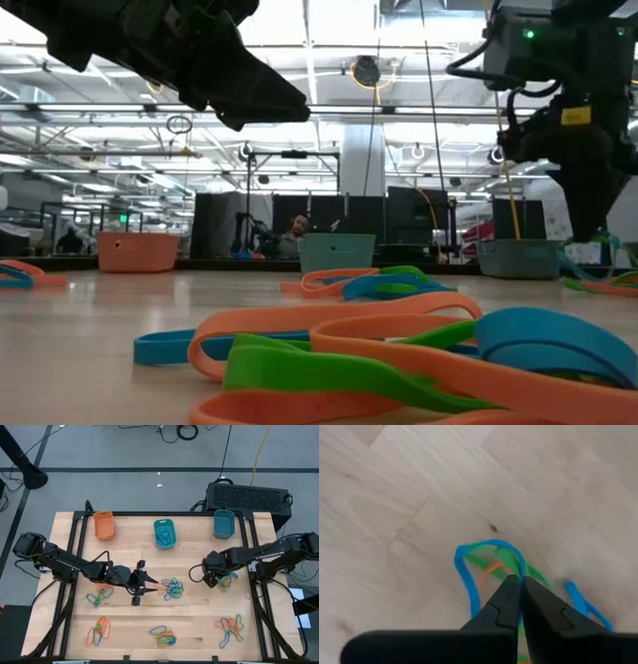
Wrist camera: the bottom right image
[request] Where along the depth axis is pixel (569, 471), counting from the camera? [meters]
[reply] 0.141
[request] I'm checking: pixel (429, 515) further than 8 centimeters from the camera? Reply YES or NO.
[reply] YES
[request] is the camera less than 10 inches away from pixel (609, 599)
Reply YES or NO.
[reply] YES
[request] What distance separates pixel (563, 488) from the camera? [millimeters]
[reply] 143
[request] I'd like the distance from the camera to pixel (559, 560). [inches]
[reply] 6.0
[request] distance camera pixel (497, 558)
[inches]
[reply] 6.0
